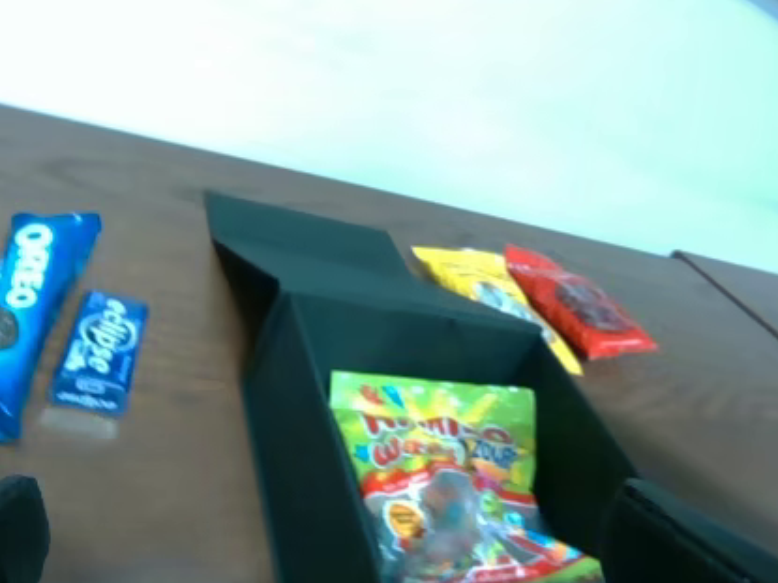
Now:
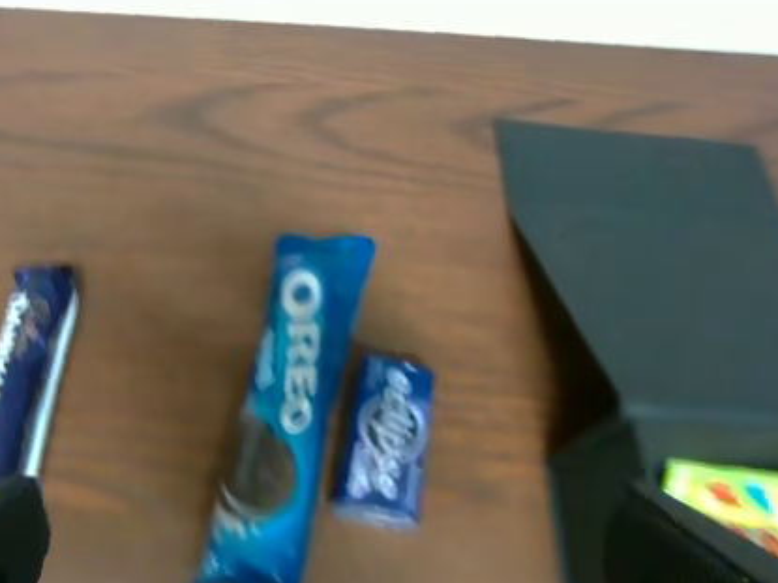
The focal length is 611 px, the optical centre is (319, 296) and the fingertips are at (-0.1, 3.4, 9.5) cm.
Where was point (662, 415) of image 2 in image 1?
[309, 293]
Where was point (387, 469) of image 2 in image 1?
[102, 356]
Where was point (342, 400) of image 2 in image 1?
[65, 316]
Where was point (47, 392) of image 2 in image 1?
out of view
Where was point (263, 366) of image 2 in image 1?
out of view
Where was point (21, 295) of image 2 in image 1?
out of view
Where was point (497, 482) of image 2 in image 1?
[200, 393]
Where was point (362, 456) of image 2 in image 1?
[81, 347]
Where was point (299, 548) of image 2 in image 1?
[18, 388]
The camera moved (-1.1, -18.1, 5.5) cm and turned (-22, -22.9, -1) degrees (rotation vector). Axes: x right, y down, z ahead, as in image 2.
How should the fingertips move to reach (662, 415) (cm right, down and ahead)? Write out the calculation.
Same point in image 1: (309, 293)
Lens distortion: small
With the camera's turn undone = (309, 293) rotated by (22, 22.9, 1) degrees = (582, 33)
Shift in y = 33 - 415 = -382 px
Pixels from centre = 33 - 296 = -263 px
Depth = (focal length * move down - pixels from centre * move ahead) / shift = (611 * (-18.1) - (-263) * 5.5) / (-382) = (-11059.1 - (-1446.5)) / (-382) = -9612.6 / (-382) = 25.2 cm
Right of the camera = (x - centre x) * depth / focal length = (662 - 319) * 25.2 / 611 = 14.1 cm
Down from the camera = (y - centre y) * depth / focal length = (415 - 296) * 25.2 / 611 = 4.9 cm
Offset = (right, down, depth) - fingertips = (14.1, 4.9, 25.2) - (-0.1, 3.4, 9.5) = (14.2, 1.5, 15.7) cm
Between the fingers? no
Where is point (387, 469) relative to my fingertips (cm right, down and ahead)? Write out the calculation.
Same point in image 1: (102, 356)
Lens distortion: small
With the camera's turn undone = (102, 356) rotated by (22, 22.9, 1) degrees = (356, 115)
Shift in y = 115 - 469 = -354 px
Pixels from centre = 115 - 296 = -181 px
Depth = (focal length * move down - pixels from centre * move ahead) / shift = (611 * (-18.1) - (-181) * 5.5) / (-354) = (-11059.1 - (-995.5)) / (-354) = -10063.6 / (-354) = 28.4 cm
Right of the camera = (x - centre x) * depth / focal length = (387 - 319) * 28.4 / 611 = 3.2 cm
Down from the camera = (y - centre y) * depth / focal length = (469 - 296) * 28.4 / 611 = 8.0 cm
Offset = (right, down, depth) - fingertips = (3.2, 8.0, 28.4) - (-0.1, 3.4, 9.5) = (3.3, 4.6, 18.9) cm
Between the fingers? no
